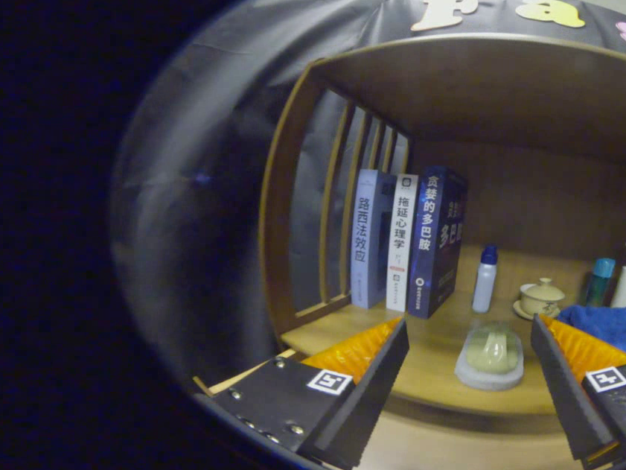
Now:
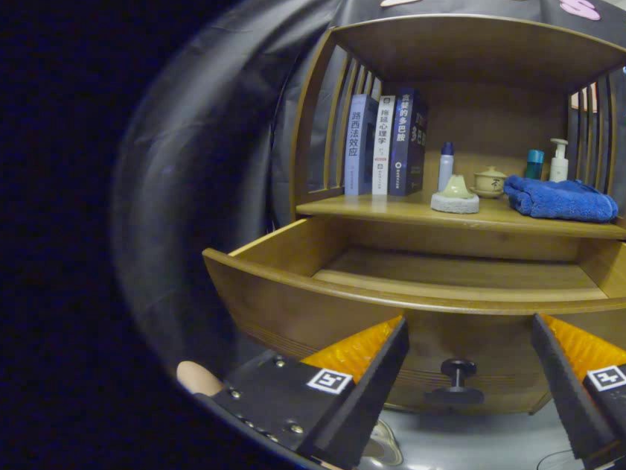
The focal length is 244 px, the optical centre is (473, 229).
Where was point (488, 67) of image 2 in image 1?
[552, 133]
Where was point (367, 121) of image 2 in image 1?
[380, 210]
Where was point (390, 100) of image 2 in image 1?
[411, 182]
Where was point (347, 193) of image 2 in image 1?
[354, 304]
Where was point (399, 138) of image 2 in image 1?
[422, 246]
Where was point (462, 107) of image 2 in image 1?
[513, 185]
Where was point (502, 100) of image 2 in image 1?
[566, 177]
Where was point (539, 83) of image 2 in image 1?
[615, 155]
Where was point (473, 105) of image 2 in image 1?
[527, 183]
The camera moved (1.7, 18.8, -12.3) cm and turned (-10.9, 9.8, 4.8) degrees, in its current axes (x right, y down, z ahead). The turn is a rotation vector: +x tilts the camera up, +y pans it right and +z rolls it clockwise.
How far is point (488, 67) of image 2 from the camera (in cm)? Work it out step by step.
In image 1: (552, 133)
Lens distortion: too large to triangulate
Depth by eye ≈ 47.1 cm
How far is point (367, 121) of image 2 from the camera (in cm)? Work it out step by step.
In image 1: (380, 210)
Lens distortion: too large to triangulate
Depth by eye ≈ 45.2 cm
